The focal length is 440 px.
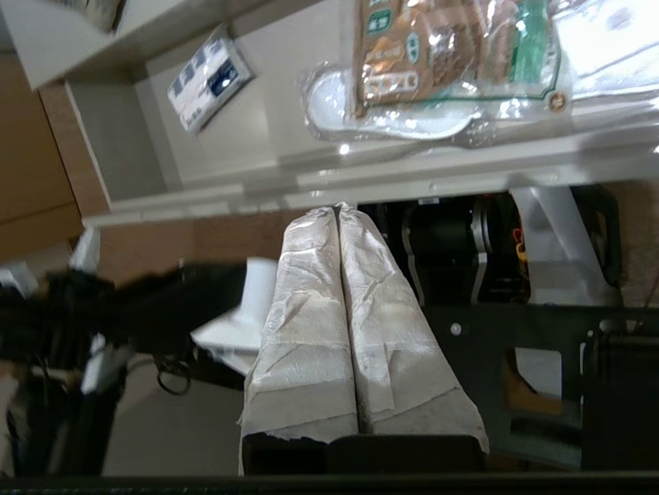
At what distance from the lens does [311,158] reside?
0.80 meters

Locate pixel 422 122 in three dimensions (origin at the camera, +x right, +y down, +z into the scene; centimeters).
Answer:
(12.6, -17.2, 62.1)

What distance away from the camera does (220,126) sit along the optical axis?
89.1 cm

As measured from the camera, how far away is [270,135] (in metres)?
0.83

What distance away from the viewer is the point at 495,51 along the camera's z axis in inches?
21.38

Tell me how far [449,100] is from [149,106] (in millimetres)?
706

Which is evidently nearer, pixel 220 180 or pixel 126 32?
pixel 126 32

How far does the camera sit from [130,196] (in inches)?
38.04

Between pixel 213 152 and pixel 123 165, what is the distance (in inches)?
8.41

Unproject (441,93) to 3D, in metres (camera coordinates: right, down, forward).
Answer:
(0.143, -0.200, 0.587)

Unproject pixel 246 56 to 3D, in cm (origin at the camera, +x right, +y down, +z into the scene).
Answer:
(-15.2, -34.8, 79.9)

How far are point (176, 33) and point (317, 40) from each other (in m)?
0.24

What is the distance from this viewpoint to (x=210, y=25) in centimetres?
76.5

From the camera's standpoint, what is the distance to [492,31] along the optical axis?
540 mm

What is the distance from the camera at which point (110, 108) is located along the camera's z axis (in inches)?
36.58

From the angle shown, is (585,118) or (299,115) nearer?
(585,118)

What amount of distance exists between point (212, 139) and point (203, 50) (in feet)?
0.58

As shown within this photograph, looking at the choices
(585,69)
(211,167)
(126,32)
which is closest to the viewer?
(585,69)

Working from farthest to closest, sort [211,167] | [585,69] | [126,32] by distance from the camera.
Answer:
1. [211,167]
2. [126,32]
3. [585,69]

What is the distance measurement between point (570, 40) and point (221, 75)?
1.820 feet

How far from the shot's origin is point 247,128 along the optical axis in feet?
2.81

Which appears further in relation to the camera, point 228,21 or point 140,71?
point 140,71

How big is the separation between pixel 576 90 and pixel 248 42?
0.54m
